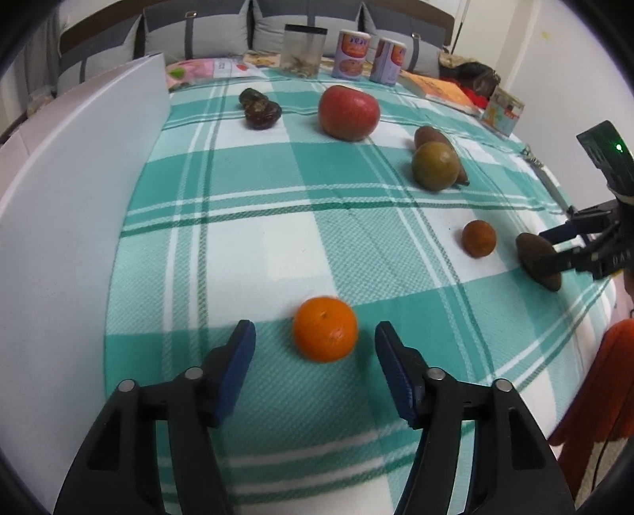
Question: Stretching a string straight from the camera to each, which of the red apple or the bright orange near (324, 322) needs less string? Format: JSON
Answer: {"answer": "the bright orange"}

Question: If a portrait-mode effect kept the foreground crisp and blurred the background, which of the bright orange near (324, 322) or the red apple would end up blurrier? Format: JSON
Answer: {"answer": "the red apple"}

